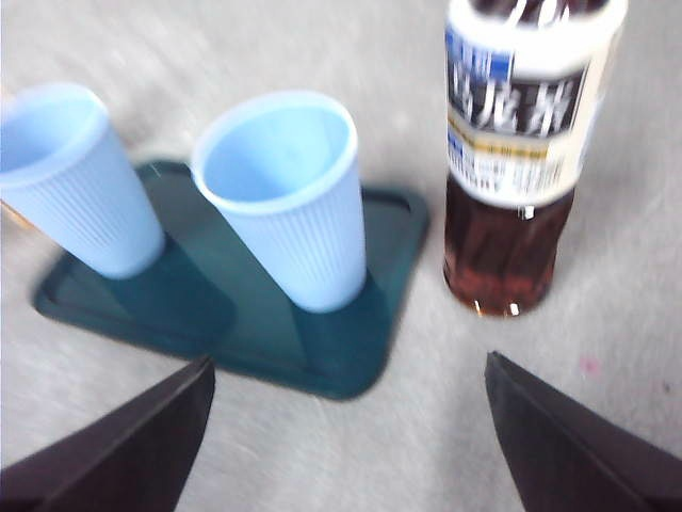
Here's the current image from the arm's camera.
move to the bottle at (529, 61) in tool frame (cm; count right and down and forward as positive) = [5.6, -7.4, 6.0]
the tray at (207, 299) L/R of the jaws = left
camera-to-tray at (207, 299) distance (cm) = 32.2
